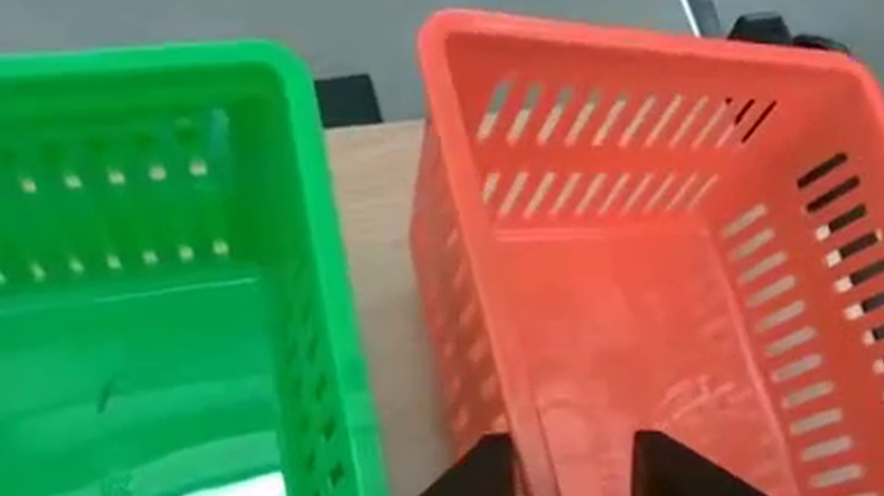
Input: Tell the distance of the fingers tips to the green basket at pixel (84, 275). Measure in centimeters. Number only.
Output: 13
